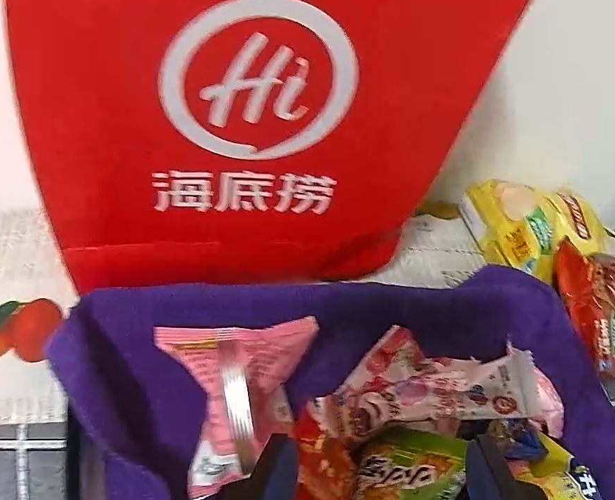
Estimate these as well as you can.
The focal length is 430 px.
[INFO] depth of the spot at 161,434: 21 cm.
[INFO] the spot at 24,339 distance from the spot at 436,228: 35 cm.
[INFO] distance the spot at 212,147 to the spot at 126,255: 9 cm.
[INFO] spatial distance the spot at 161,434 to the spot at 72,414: 5 cm.
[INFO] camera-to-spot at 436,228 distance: 38 cm.
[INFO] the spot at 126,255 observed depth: 25 cm.
